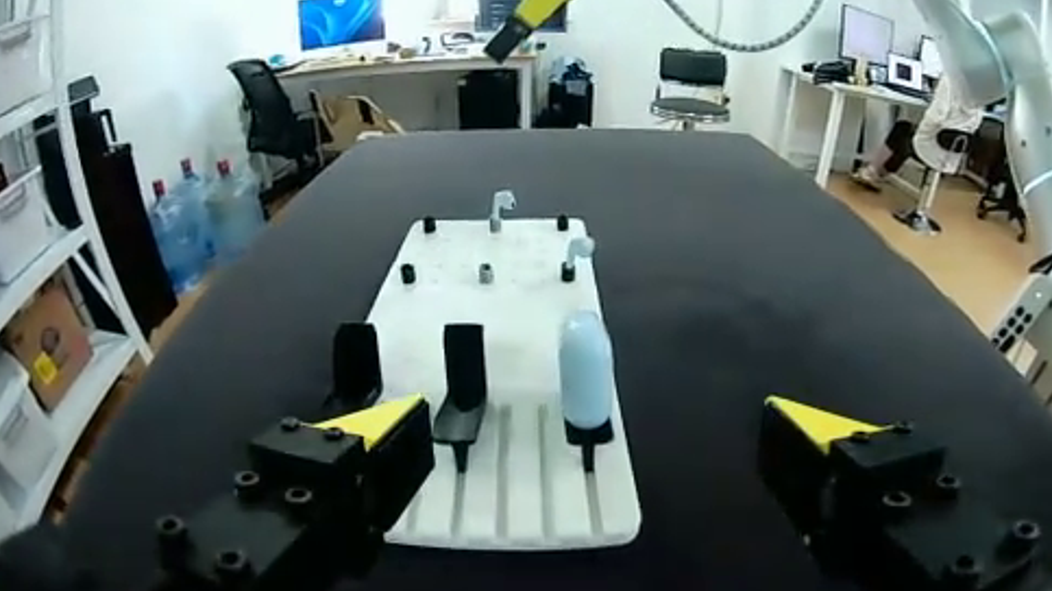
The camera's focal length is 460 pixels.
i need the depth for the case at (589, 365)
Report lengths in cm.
roughly 18.3 cm
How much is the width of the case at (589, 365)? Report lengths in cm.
roughly 2.2 cm
